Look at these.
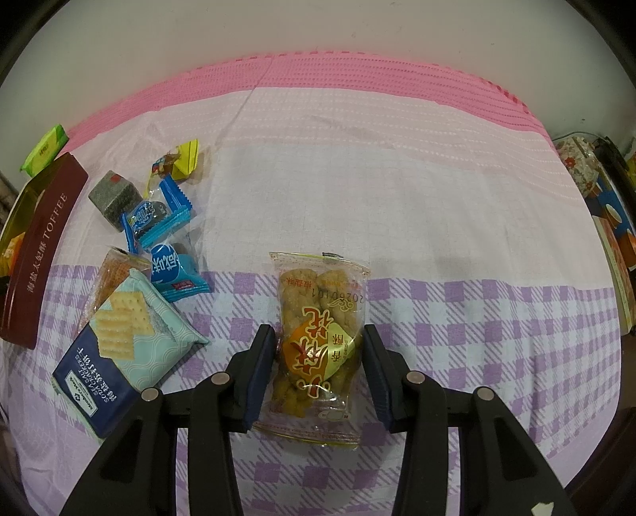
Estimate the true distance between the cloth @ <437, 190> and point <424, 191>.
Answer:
Roughly 1.2 cm.
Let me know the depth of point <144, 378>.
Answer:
Roughly 9.8 cm.
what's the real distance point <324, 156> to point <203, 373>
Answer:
Roughly 17.1 cm.
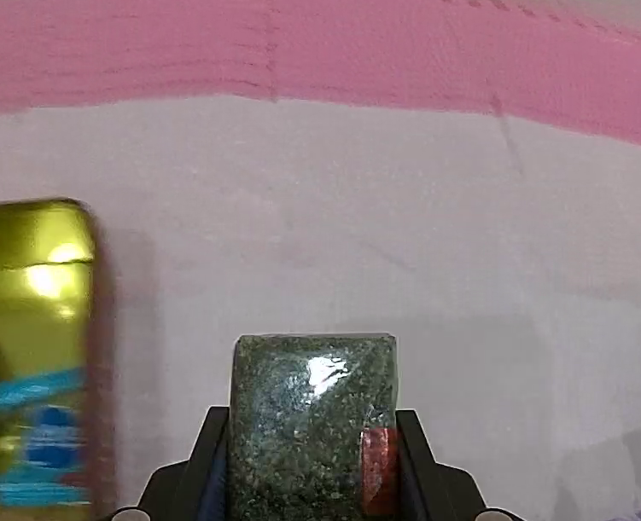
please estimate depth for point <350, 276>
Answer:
Roughly 24.1 cm.
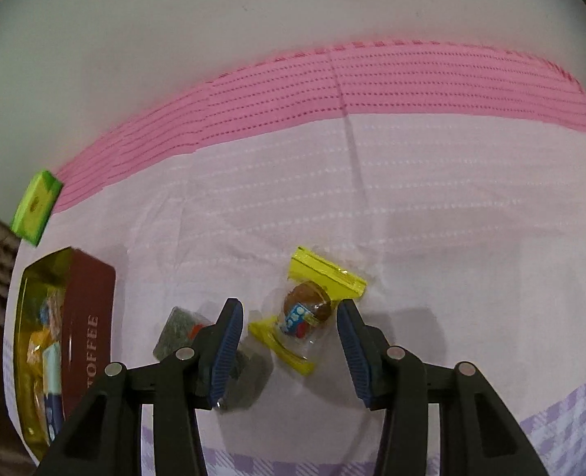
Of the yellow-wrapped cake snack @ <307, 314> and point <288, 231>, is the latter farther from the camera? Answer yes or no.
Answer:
Yes.
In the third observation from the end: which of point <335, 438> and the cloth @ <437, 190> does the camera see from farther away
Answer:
The cloth @ <437, 190>.
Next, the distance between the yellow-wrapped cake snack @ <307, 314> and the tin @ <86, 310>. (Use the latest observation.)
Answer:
Roughly 17.2 cm.
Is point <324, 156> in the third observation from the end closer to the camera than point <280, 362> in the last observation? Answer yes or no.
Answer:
No.
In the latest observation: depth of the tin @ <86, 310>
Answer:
Roughly 14.2 cm.
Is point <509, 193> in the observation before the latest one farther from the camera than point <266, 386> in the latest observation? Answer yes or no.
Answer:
Yes.
